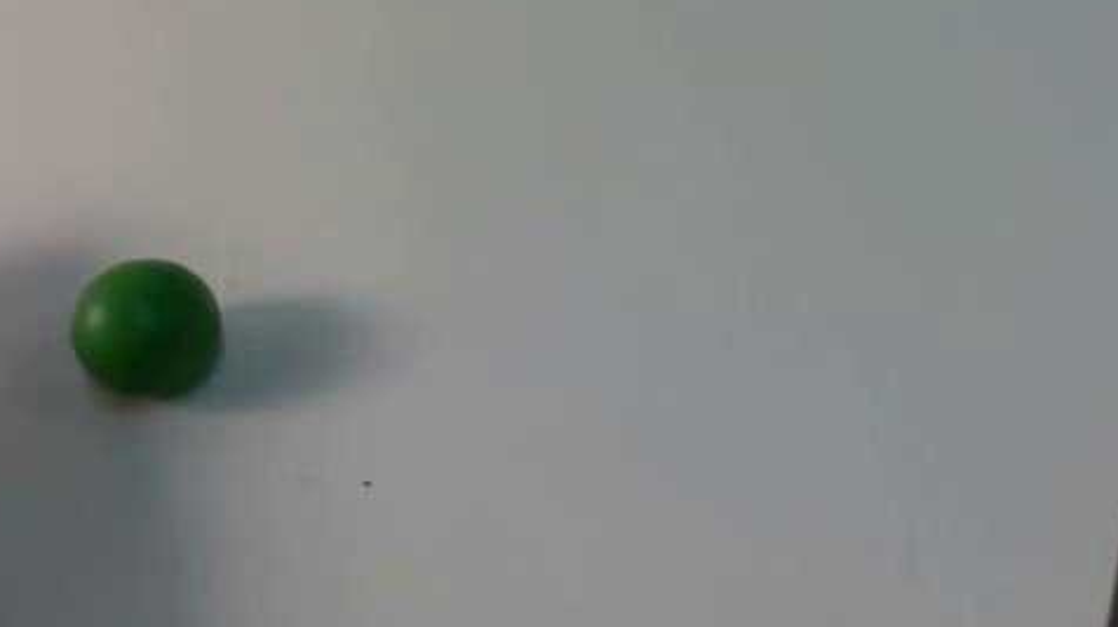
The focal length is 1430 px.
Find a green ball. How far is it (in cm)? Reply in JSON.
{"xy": [146, 325], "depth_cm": 44.8}
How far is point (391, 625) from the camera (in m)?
0.413
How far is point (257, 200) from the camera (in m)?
0.525
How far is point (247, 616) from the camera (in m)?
0.418
